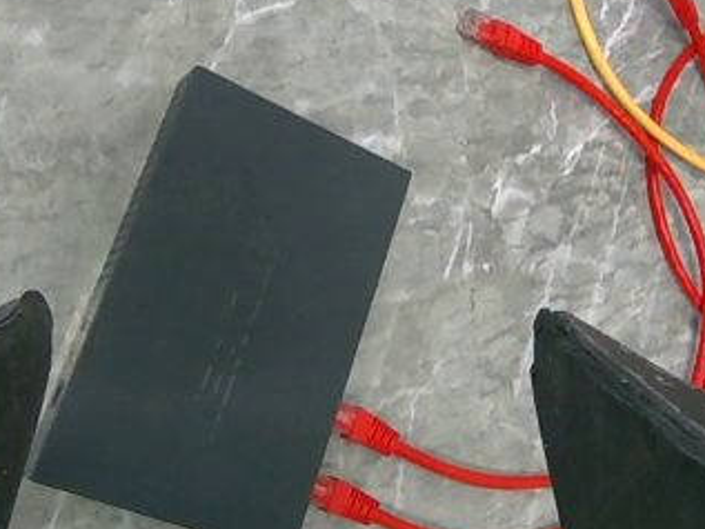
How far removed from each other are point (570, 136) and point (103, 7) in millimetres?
231

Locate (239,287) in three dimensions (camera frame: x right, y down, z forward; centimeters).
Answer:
(-4.2, 0.8, 32.2)

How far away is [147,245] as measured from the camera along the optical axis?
1.009ft

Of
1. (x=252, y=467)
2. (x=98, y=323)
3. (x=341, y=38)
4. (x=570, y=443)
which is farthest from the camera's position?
(x=341, y=38)

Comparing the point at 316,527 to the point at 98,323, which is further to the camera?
the point at 316,527

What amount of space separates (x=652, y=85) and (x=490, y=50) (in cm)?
10.4

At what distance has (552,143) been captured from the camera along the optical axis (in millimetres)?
427

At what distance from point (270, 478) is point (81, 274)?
0.337ft

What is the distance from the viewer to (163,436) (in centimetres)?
30.5

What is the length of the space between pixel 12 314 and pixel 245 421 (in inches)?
7.55

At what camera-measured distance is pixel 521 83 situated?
1.385 ft

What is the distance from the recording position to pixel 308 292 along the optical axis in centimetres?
33.4

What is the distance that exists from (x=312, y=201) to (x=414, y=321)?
3.11 inches

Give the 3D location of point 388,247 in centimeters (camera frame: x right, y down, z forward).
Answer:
(1.4, -0.7, 35.2)

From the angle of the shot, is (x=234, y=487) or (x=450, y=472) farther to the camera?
(x=450, y=472)

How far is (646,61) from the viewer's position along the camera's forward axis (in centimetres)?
46.2

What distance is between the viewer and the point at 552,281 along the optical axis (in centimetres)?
41.9

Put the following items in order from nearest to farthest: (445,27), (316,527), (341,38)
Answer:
(316,527), (341,38), (445,27)

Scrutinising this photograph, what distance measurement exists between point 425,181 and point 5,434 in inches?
11.14

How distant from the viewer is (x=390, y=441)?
0.354m

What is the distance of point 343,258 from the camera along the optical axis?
342 mm

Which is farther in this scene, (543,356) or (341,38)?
(341,38)

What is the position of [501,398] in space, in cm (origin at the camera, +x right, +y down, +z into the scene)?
(6.7, 6.0, 39.9)
